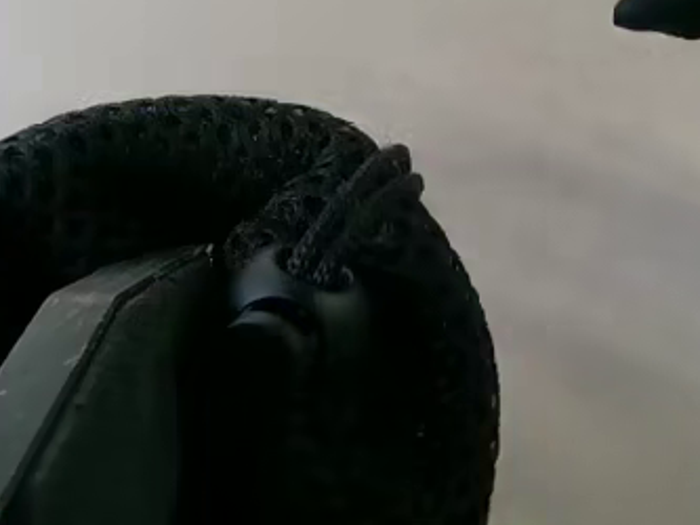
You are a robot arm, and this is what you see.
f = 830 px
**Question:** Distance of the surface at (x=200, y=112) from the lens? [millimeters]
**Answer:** I'd say 107 millimeters.

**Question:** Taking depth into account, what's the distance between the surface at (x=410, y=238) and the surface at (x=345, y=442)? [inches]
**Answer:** ~1.0 inches

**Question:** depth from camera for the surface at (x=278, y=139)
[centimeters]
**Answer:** Roughly 10.6 centimeters from the viewpoint.

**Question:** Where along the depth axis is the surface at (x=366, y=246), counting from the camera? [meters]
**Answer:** It's about 0.100 meters away.

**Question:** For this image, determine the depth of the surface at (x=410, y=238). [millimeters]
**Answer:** Looks like 100 millimeters.

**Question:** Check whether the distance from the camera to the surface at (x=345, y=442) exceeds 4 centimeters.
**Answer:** Yep.

